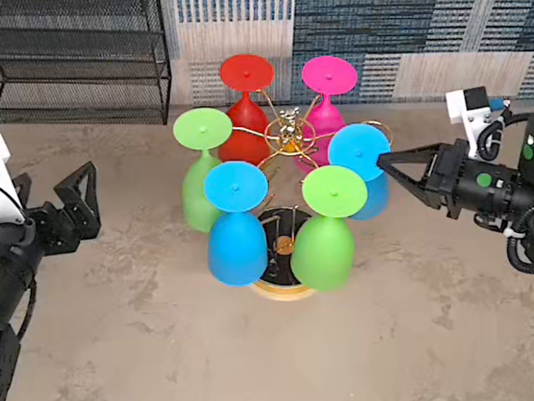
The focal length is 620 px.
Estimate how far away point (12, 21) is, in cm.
110.8
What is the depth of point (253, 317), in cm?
95.9
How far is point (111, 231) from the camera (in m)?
1.05
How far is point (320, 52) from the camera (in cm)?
117.9
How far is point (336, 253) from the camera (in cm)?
77.2
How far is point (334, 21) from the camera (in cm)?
112.0
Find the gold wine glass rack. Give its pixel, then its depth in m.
(281, 226), 0.943 m
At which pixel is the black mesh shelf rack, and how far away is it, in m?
(59, 32), 1.124 m
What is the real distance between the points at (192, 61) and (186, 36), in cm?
5.6
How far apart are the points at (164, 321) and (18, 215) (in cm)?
39.3
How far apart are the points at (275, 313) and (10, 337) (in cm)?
49.5
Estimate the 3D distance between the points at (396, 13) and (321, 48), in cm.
14.7
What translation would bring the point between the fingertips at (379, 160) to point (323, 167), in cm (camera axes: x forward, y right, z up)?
-0.1, -6.8, -0.8
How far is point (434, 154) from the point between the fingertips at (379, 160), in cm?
6.9
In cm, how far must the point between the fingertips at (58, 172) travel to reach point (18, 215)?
10.2
